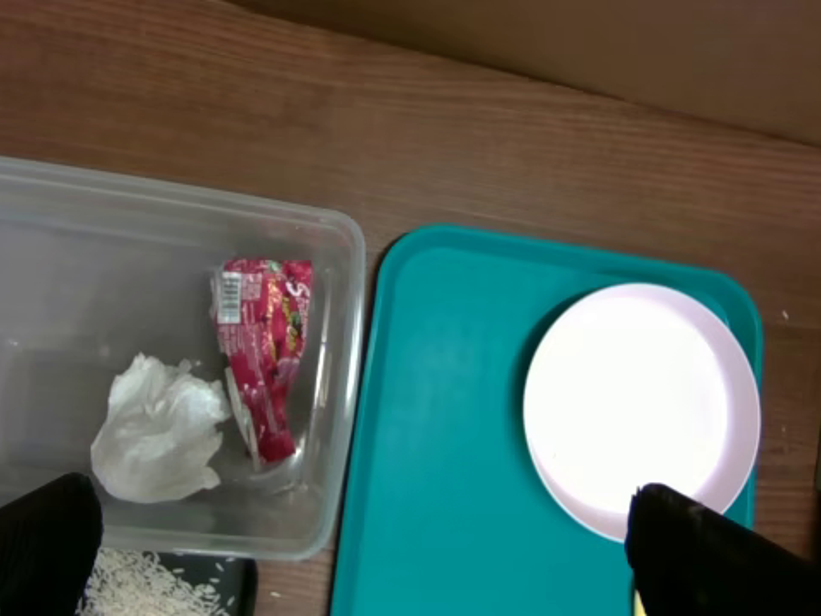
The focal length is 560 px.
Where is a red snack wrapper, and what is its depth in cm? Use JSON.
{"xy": [264, 288], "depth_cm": 37.1}
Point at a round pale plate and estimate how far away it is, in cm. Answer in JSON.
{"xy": [640, 387], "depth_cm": 42.5}
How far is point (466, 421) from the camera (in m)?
0.407
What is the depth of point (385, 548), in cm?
39.0
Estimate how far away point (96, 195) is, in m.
0.306
